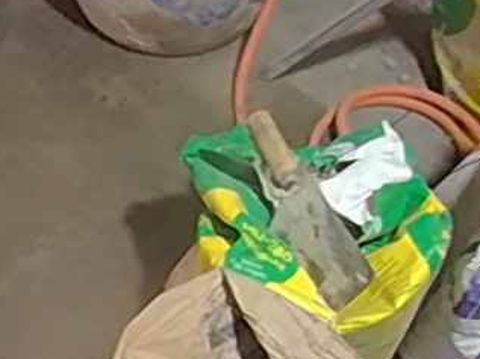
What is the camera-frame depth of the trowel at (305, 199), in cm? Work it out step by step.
Opposite edges: (244, 119), (355, 297)
Actual span parallel to the image plane ~ 25.1 cm
Apparent span = sqrt((355 - 244)**2 + (297 - 119)**2) = 210 px
Focal length ~ 850 px
Distance = focal length * actual span / apparent span = 850 * 25.1 / 210 = 101.6 cm
